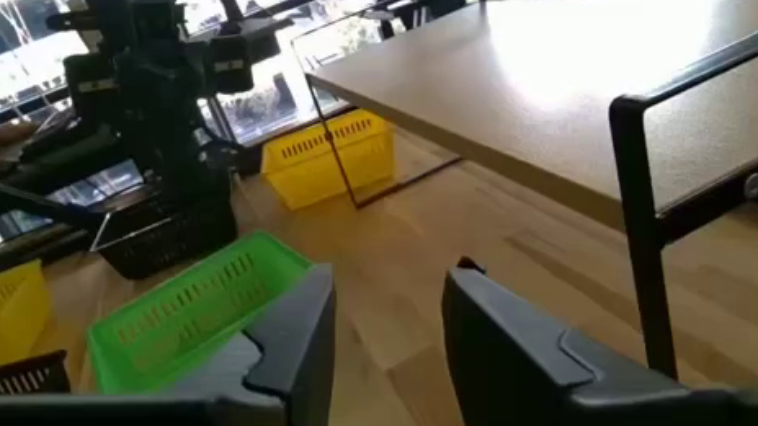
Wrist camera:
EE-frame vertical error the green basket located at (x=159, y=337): 191 mm down
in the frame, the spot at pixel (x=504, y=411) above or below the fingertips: below
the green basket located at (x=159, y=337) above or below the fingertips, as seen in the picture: below
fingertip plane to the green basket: 248 mm
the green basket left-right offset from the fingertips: 151 mm left
